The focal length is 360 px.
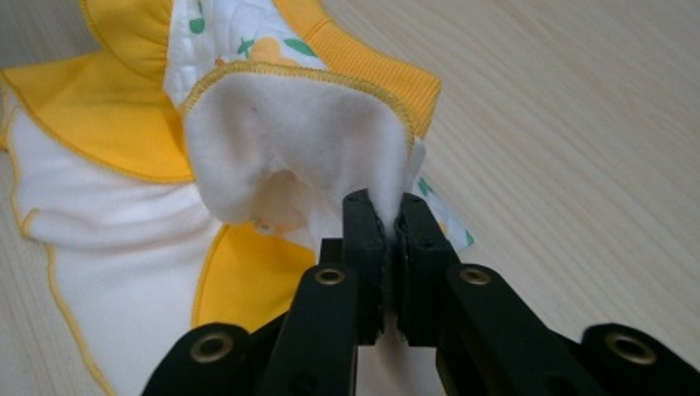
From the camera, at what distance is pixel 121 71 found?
202 mm

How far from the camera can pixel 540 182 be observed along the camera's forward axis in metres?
0.206

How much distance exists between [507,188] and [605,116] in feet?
0.309

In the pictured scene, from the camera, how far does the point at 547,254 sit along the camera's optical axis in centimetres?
18.8

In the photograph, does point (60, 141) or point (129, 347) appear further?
point (60, 141)

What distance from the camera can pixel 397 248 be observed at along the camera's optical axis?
0.088 m

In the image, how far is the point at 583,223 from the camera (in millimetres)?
197

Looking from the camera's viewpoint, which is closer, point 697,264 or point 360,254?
point 360,254

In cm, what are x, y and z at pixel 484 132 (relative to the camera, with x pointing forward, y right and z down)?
(21.7, 8.2, -3.9)

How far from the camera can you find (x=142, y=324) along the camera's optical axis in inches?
6.30

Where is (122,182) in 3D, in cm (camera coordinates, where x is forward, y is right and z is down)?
(18.7, -11.8, -0.8)

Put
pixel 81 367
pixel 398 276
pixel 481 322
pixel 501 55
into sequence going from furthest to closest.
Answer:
pixel 501 55, pixel 81 367, pixel 398 276, pixel 481 322

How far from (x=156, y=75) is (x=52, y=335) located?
5.37 inches

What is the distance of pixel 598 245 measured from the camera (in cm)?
19.2

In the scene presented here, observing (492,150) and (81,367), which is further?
(492,150)

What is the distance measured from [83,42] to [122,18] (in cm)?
7.5

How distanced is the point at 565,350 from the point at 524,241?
0.499 ft

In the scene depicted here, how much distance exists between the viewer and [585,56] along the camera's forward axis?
251mm

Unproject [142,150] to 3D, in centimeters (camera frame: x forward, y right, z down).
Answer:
(18.6, -10.8, -2.4)

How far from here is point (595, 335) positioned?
57 mm

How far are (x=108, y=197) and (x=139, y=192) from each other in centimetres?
1.5

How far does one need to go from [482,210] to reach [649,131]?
0.439ft

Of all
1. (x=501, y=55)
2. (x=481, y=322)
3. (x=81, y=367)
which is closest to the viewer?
(x=481, y=322)
